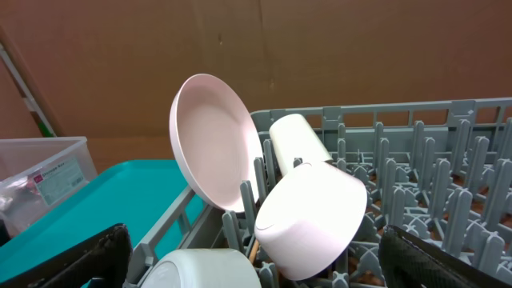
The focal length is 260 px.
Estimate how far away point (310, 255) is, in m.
0.203
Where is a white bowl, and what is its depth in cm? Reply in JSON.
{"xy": [314, 207], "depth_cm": 20.8}
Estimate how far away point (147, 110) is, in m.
0.739
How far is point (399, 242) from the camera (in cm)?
8.2
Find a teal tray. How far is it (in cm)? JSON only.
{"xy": [129, 196], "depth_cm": 48.0}
